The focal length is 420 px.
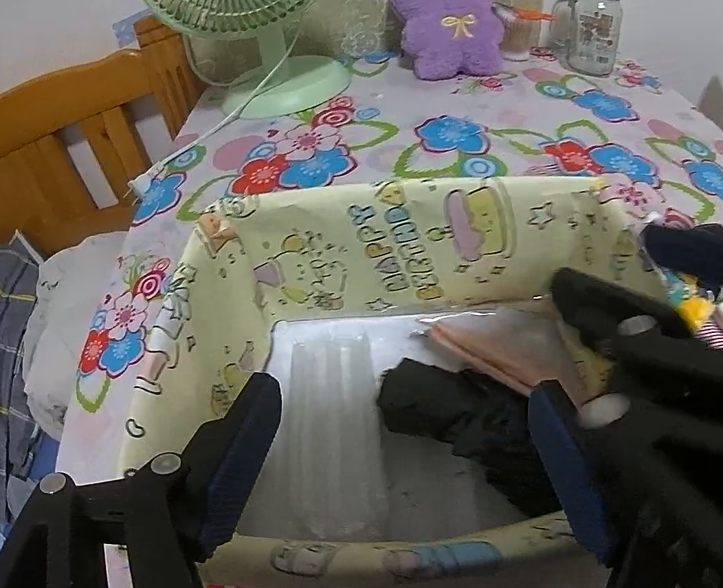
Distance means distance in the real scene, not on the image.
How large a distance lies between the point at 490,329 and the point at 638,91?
473mm

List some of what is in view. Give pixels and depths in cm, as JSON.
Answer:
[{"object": "box", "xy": [328, 249], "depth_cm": 20.4}, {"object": "desk", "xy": [466, 111], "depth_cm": 41.7}]

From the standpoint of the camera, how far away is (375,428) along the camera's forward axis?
205 mm

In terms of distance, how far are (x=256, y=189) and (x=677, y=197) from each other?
385mm

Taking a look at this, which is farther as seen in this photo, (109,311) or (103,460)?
(109,311)

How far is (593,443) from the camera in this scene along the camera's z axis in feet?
0.20

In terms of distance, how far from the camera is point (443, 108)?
427 mm

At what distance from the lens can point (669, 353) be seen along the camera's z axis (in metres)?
0.07

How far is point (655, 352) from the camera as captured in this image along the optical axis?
0.225 feet

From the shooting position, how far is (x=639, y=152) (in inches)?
13.51

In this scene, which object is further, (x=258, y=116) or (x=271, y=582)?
(x=258, y=116)

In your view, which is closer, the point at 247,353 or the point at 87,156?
the point at 247,353

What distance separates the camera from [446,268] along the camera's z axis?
209 mm

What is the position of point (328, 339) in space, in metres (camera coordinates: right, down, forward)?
(-0.019, 0.026, 0.241)

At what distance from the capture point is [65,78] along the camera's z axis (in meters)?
0.49

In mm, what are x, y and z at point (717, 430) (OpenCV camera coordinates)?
(59, 24, 49)

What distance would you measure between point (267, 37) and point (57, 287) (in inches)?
17.51

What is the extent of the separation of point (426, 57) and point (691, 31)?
1.955ft
